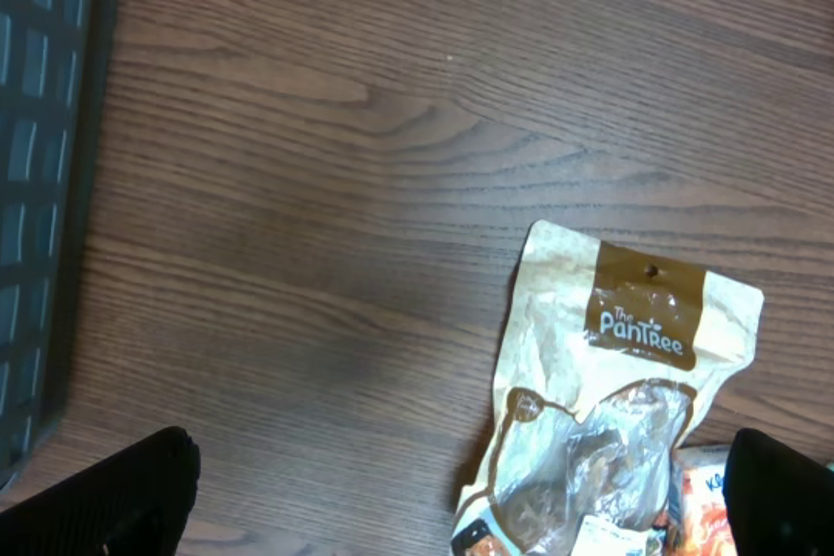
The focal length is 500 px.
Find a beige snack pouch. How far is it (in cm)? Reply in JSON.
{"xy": [632, 329], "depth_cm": 29.0}
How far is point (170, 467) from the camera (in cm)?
8.5
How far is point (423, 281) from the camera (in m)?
0.302
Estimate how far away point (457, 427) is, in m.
0.315
